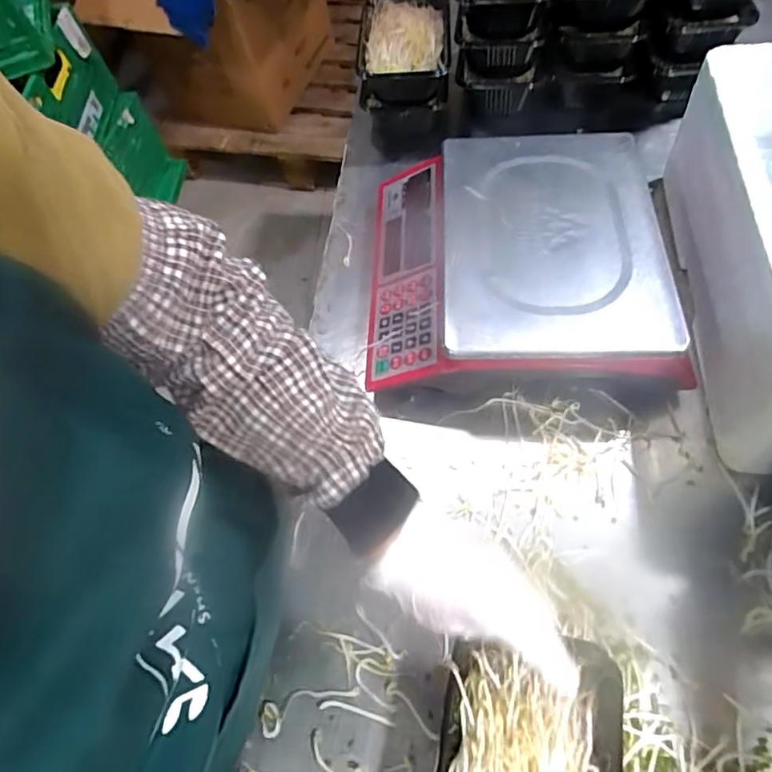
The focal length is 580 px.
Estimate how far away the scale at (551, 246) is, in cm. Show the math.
Edge pixels: (367, 317), (685, 317)
Real span ≈ 34.6 cm
Span in pixels = 685 - 367 = 318 px
Depth = focal length × real span / span in pixels = 580 × 34.6 / 318 = 63.1 cm
